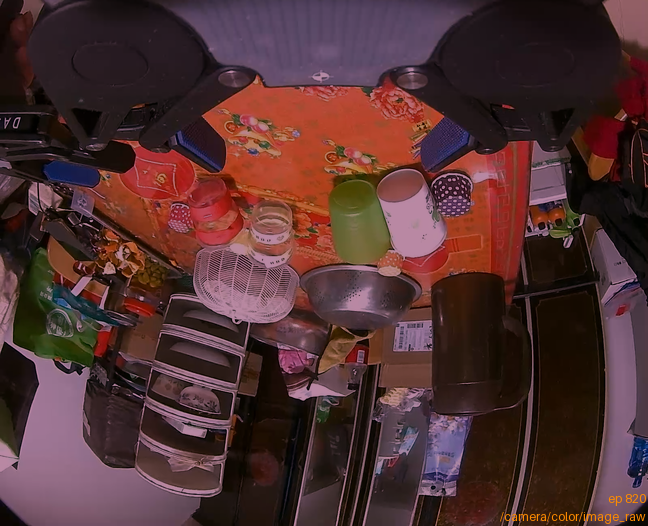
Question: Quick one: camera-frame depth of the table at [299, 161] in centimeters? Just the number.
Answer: 32.8

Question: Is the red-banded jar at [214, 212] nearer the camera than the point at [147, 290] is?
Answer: yes

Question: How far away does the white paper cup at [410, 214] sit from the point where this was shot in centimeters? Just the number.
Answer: 29.0

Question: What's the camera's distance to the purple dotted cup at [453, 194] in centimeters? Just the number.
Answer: 29.1

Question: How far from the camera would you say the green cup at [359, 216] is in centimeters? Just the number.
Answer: 31.0

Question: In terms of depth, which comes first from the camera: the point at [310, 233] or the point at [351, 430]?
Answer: point at [310, 233]

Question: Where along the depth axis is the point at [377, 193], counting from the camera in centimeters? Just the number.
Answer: 30.3

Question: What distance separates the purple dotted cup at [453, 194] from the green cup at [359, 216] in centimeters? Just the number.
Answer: 10.3

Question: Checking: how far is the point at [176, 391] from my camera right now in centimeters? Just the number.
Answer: 58.8

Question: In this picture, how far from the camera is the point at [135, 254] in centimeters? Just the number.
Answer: 57.2

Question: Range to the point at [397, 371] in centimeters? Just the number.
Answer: 63.0

